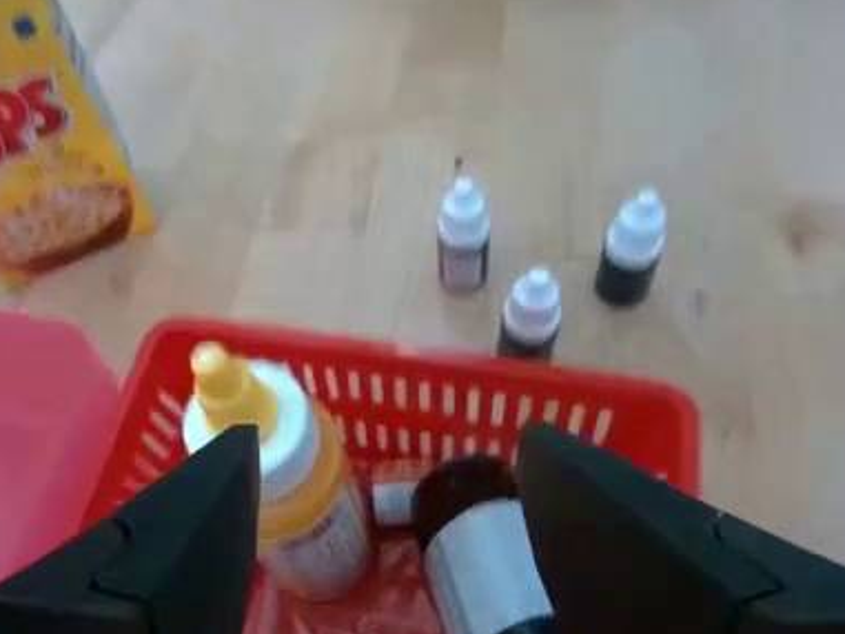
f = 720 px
Which direction, right or left, takes the gripper closer to the small white-capped bottle @ x=635, y=238? Right
If the robot picked up the small white-capped bottle @ x=635, y=238 and carried it over to the yellow-capped bottle @ x=316, y=533, would it move up or down in the image? Down
In relation to the small white-capped bottle @ x=635, y=238, is the yellow-capped bottle @ x=316, y=533 right or left in the image? Left
